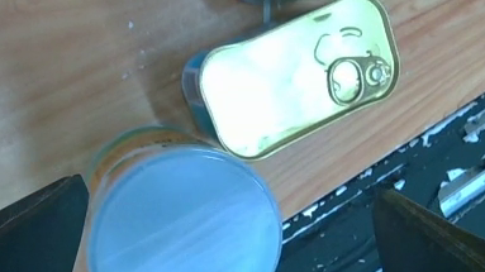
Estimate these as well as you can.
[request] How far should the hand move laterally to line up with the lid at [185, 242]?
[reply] Left by 1.6 centimeters.
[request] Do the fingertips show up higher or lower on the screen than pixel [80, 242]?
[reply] Higher.
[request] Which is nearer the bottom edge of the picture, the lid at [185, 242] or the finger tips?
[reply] The lid at [185, 242].
